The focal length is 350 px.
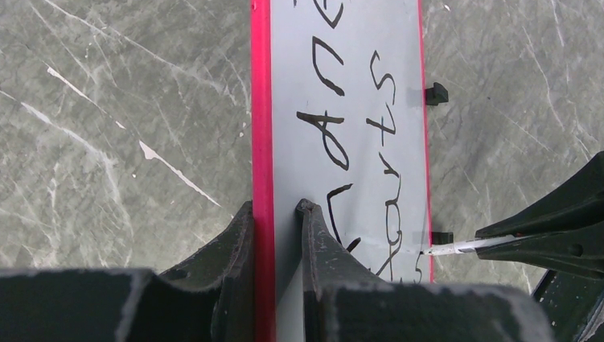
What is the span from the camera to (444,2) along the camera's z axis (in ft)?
1.32

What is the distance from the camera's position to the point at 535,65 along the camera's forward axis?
0.41m

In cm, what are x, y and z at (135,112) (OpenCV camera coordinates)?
(-16.3, -5.8, 33.7)

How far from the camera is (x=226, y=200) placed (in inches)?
13.59

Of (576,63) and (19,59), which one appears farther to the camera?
(576,63)

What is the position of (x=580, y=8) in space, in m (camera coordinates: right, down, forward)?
(0.347, -0.203, 0.431)

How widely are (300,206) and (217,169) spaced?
0.23 meters

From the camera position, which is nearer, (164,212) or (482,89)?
(164,212)

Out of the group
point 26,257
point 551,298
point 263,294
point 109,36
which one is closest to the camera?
point 263,294

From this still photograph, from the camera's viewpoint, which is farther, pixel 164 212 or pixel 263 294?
pixel 164 212

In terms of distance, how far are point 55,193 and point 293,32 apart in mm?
299

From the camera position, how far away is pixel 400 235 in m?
0.27

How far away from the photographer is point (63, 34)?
1.090 ft

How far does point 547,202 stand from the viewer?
0.771 feet

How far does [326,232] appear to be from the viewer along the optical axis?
0.11 meters

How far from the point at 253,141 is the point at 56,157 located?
0.29m

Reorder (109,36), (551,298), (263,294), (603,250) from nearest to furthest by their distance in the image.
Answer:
(263,294) < (603,250) < (109,36) < (551,298)

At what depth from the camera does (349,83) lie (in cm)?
19.1

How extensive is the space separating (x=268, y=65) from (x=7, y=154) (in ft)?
1.06

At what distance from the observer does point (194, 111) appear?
1.137 ft

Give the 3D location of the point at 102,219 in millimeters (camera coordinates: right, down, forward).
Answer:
(-189, 46, 326)

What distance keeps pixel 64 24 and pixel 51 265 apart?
0.23 metres

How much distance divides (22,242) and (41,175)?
0.06 metres
